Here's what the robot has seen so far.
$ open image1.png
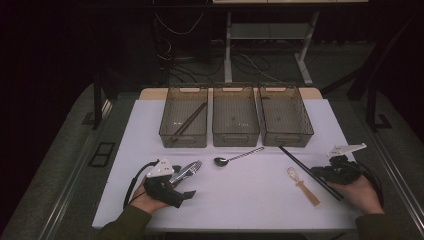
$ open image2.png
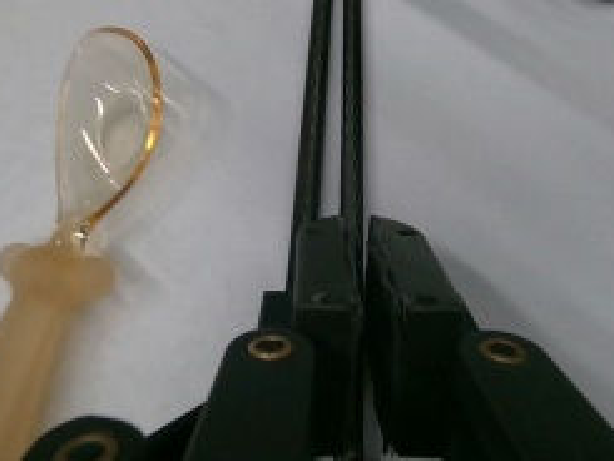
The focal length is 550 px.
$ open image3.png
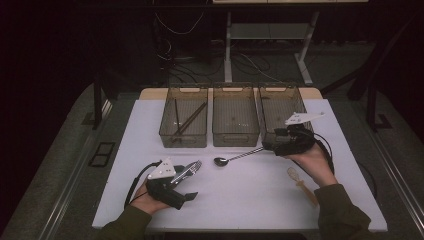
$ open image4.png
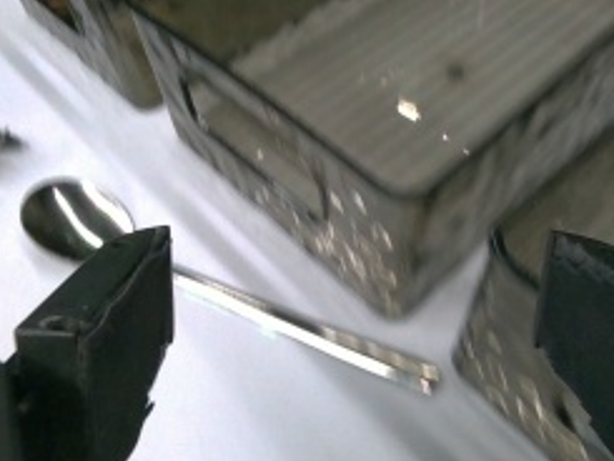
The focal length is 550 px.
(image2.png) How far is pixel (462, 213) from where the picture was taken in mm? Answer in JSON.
{"answer_mm": 117}
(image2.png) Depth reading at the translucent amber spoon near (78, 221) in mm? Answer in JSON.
{"answer_mm": 119}
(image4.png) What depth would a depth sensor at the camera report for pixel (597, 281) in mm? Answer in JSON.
{"answer_mm": 83}
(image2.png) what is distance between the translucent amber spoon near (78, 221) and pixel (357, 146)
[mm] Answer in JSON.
{"answer_mm": 63}
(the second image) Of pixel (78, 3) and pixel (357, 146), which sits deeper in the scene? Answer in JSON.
{"answer": "pixel (78, 3)"}
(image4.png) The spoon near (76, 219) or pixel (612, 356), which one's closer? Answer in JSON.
{"answer": "pixel (612, 356)"}
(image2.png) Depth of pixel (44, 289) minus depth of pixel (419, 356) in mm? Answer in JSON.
{"answer_mm": 38}
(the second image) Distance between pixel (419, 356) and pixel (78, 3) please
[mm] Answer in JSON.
{"answer_mm": 133}
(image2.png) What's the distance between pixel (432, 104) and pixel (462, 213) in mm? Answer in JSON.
{"answer_mm": 28}
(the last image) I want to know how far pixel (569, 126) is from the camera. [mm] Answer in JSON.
{"answer_mm": 200}
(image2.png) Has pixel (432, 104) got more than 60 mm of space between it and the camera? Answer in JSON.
{"answer": true}
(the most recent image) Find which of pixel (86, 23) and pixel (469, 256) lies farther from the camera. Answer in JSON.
{"answer": "pixel (86, 23)"}
